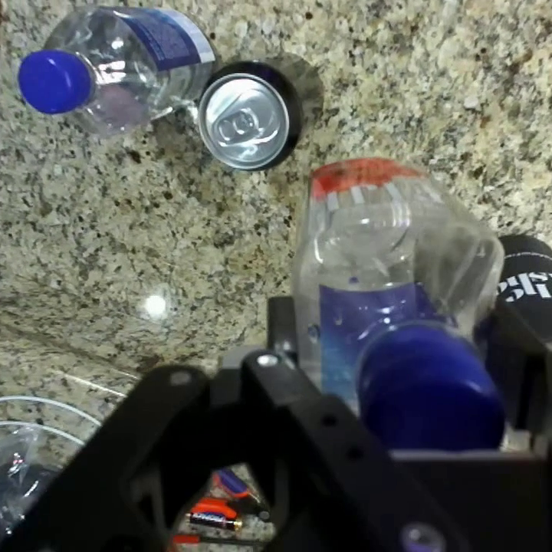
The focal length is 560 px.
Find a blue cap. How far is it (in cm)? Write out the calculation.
Position in the image: (54, 71)
Edges: (18, 82), (92, 82)
Span in pixels = 92 - 18 = 74 px
True span ≈ 3.5 cm
Distance = focal length × true span / span in pixels = 560 × 3.5 / 74 = 26.5 cm
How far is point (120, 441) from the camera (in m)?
0.097
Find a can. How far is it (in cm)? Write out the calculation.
Position in the image: (261, 96)
Edges: (254, 61), (267, 168)
Span in pixels = √((267 - 254)² + (168 - 61)²) = 108 px
True span ≈ 6.0 cm
Distance = focal length × true span / span in pixels = 560 × 6.0 / 108 = 31.1 cm
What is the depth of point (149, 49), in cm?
31.9
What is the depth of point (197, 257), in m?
0.507
